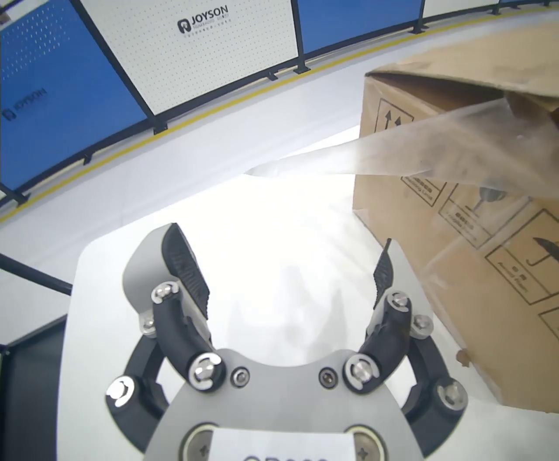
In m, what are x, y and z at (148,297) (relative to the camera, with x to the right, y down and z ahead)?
(-0.053, 0.026, 0.079)

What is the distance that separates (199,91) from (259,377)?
2330 millimetres

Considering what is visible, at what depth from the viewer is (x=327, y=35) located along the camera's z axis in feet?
6.250

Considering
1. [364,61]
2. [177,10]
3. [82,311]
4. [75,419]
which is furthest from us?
[364,61]

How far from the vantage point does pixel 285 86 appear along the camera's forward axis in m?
1.905

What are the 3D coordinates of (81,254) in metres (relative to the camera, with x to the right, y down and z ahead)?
(-0.342, 0.041, 0.333)

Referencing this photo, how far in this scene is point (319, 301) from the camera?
8.79 inches

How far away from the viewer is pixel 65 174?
5.989ft

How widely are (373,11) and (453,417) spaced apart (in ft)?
9.740

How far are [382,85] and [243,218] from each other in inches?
8.91

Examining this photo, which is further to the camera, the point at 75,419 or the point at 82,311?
the point at 82,311

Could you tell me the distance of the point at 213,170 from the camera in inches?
55.84

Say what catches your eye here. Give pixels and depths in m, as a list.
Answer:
- table [271,209]: 0.306 m
- box [480,280]: 0.127 m

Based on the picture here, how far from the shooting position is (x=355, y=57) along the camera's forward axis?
78.24 inches

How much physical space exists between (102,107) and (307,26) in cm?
190.0

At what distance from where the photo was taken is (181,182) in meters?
1.409

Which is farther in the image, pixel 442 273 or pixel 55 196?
pixel 55 196

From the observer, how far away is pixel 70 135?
1.615 meters
